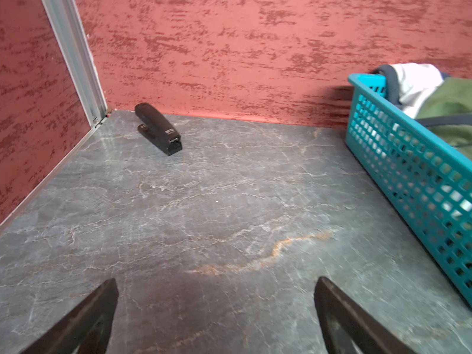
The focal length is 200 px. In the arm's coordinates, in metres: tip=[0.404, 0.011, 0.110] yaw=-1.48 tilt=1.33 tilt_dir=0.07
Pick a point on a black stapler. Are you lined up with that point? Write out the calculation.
Black stapler: pixel (158, 128)
Where the gripper would land if lowered vertically: (207, 345)
Gap right in the image ≈ -0.084 m
Gap up in the image ≈ 0.253 m
Image right, in the arm's axes = (cos(yaw), sin(yaw)) = (cos(-1.48), sin(-1.48)) = (0.091, -0.996)
Image up, in the arm's axes = (-sin(yaw), cos(yaw)) = (0.996, 0.091)
Move = gap right × image right + gap up × image up = -0.084 × (0.091, -0.996) + 0.253 × (0.996, 0.091) = (0.244, 0.107) m
Target = tip + move = (0.404, 0.011) + (0.244, 0.107) = (0.648, 0.118) m
Distance to move = √(0.244² + 0.107²) = 0.266 m
Lined up (within 0.02 m)? 0.266 ≥ 0.02, so no
